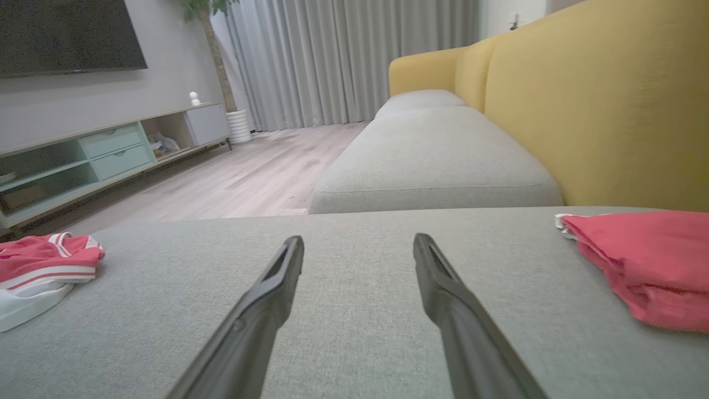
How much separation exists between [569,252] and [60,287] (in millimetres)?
584

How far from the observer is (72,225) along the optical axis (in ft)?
5.269

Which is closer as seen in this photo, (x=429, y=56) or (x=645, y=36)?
(x=645, y=36)

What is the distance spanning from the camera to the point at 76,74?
1855 millimetres

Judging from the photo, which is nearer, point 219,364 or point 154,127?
point 219,364

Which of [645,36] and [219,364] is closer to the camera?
[219,364]

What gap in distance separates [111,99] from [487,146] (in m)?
2.785

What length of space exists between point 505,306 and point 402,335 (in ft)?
0.291

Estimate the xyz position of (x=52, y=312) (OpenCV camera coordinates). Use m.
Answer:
(-0.341, 0.103, 0.290)

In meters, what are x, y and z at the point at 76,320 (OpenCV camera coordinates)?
(-0.291, 0.103, 0.272)

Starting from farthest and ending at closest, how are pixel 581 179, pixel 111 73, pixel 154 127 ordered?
pixel 154 127
pixel 111 73
pixel 581 179

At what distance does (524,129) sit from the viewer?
2.668 feet

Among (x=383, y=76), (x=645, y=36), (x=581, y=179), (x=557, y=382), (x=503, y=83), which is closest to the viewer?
(x=557, y=382)

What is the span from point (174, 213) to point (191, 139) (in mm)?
1247

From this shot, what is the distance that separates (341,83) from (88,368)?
373.4cm

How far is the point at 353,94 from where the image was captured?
348.4 centimetres

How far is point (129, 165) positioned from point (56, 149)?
401 millimetres

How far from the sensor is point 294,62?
3.437m

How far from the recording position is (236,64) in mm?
3567

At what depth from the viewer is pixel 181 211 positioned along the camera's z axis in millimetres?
1565

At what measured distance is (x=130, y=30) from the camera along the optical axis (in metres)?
2.131

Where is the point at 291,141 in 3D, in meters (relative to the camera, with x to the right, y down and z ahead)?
(-0.707, -0.887, 3.014)

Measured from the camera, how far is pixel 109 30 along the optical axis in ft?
6.456
